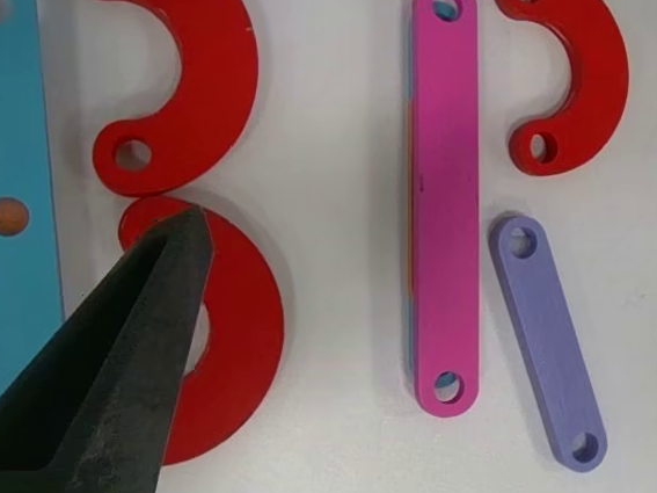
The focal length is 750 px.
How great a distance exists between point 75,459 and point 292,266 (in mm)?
144

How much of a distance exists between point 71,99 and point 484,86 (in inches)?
4.71

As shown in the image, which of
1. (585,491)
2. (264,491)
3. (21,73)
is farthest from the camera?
(585,491)

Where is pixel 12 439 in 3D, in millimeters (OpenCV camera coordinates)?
(-32, 20, 83)

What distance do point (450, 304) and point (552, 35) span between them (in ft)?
0.317

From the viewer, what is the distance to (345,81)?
0.737ft

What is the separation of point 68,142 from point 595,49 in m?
0.161

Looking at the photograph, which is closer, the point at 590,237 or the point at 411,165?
the point at 411,165

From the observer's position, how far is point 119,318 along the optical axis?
9.8 cm

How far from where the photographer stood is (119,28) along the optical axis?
21.1 cm

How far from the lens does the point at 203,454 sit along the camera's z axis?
216 mm

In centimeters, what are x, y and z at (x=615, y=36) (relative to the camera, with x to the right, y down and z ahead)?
(9.5, -7.0, 23.8)

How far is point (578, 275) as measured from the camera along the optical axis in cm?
24.2

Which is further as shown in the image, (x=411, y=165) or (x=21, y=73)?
(x=411, y=165)

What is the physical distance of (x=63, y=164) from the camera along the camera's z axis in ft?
0.682

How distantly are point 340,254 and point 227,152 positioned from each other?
1.70 inches

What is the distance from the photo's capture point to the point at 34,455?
83mm

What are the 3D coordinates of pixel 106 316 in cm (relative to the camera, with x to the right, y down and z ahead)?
(-2.7, 0.9, 9.7)

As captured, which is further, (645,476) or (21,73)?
(645,476)

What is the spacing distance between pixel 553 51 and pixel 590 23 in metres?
0.015

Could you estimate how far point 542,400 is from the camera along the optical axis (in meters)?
0.234

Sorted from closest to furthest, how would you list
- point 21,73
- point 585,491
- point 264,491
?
point 21,73
point 264,491
point 585,491

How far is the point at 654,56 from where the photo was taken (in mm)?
249
